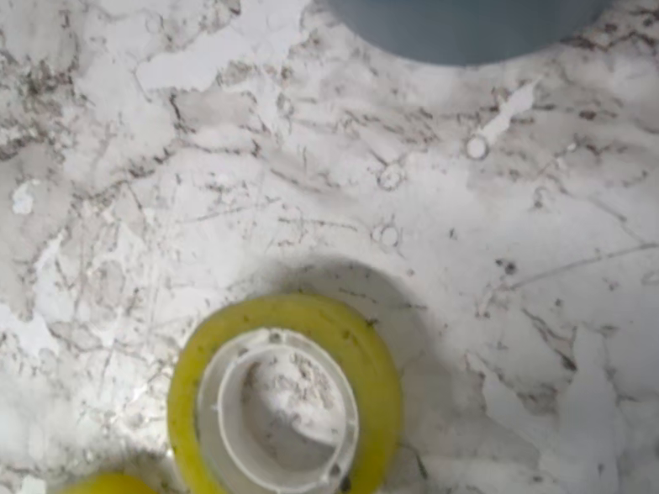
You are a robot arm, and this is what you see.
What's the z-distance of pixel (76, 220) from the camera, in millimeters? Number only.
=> 154
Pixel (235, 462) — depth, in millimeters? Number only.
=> 124
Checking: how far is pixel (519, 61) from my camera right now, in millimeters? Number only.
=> 123
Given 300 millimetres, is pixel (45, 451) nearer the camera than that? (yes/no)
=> yes
